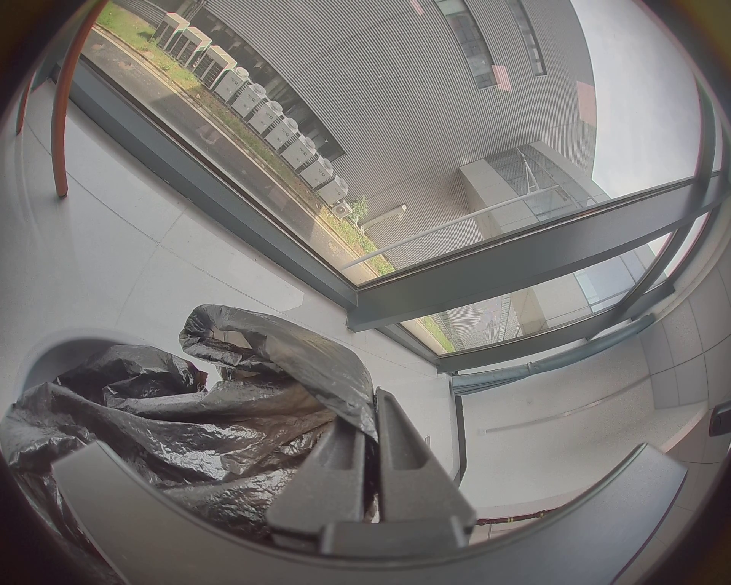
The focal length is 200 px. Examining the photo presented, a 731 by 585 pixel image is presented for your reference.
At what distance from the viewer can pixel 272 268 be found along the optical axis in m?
0.537

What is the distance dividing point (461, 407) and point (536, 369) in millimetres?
1078

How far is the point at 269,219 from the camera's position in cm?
49.6

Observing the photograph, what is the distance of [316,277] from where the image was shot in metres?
0.621

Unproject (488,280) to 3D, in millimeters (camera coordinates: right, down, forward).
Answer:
(381, -39, 552)

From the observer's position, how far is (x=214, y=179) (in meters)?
0.362

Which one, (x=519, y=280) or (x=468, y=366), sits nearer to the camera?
(x=519, y=280)

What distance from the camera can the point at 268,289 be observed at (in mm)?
507

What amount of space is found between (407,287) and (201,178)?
69.1cm

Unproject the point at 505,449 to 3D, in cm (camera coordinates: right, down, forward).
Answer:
(176.3, 197.7, 175.5)

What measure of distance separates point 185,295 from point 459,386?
105.94 inches

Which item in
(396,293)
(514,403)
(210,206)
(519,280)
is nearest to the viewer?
(210,206)

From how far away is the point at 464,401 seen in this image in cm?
229.8

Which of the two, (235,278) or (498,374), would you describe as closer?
(235,278)

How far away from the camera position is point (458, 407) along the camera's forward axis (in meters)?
2.287

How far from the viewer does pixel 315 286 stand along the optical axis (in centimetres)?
65.5

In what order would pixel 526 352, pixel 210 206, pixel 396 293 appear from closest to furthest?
pixel 210 206
pixel 396 293
pixel 526 352

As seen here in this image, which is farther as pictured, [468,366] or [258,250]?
[468,366]

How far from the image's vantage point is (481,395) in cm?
221.7

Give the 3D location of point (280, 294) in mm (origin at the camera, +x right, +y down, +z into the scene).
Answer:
(-243, 7, 537)

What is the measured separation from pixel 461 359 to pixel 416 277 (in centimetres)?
147.4

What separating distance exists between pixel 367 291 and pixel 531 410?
9.068 feet

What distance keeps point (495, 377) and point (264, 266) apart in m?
2.639
